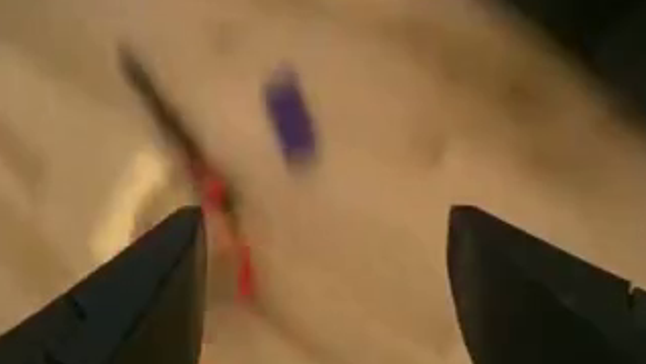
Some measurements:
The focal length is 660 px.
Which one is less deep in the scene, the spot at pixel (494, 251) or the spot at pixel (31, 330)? The spot at pixel (31, 330) is nearer the lens.
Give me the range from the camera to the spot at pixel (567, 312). It's 7.5 centimetres away.
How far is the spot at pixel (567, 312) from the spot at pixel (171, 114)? Around 35.5 centimetres, point to point.
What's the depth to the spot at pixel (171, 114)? The depth is 40.4 centimetres.
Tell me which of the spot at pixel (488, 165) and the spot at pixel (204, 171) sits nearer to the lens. That's the spot at pixel (488, 165).
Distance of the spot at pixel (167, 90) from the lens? Roughly 40.8 centimetres.
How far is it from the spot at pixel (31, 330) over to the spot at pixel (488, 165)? About 27.0 centimetres, straight-line.
